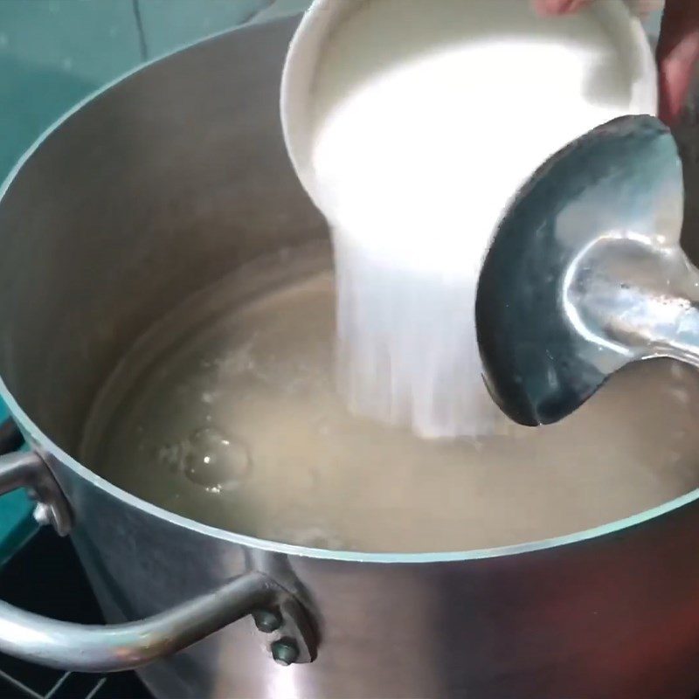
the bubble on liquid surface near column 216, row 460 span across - 31 mm
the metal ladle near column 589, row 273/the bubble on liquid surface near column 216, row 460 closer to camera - the metal ladle
